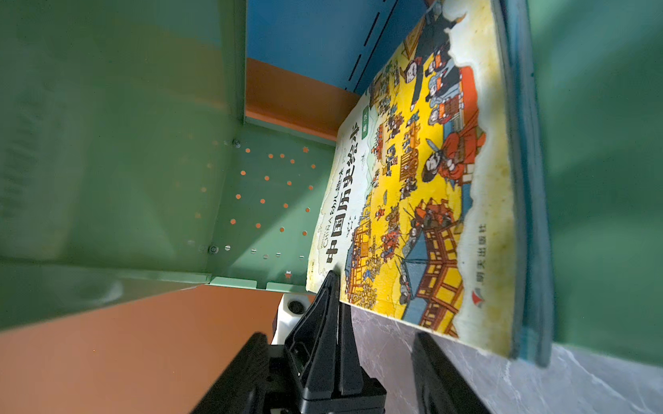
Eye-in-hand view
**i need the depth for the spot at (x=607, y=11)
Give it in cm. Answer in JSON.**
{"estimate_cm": 8.8}

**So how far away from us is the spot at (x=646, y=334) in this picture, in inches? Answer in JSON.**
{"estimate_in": 2.9}

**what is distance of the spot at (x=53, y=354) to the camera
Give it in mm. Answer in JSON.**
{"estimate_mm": 623}

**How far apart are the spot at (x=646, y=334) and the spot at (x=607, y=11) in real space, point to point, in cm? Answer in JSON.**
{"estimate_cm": 9.9}

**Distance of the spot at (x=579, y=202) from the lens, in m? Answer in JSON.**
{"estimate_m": 0.092}

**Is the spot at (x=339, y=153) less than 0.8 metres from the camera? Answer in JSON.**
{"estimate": true}

